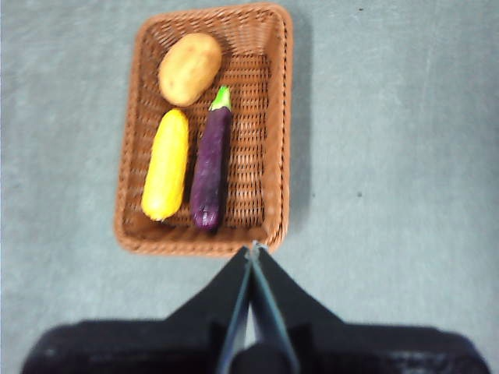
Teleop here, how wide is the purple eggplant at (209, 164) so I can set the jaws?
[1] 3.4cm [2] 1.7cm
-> [1] 3.4cm
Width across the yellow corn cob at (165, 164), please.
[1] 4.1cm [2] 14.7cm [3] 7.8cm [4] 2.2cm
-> [1] 4.1cm
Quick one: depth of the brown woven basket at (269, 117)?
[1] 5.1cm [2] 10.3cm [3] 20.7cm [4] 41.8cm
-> [4] 41.8cm
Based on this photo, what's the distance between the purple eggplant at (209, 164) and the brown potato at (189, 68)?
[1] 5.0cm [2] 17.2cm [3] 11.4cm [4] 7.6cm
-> [3] 11.4cm
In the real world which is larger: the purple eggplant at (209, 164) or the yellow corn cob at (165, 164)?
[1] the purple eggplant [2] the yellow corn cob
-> [1] the purple eggplant
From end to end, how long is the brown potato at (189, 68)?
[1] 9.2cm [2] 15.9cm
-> [1] 9.2cm
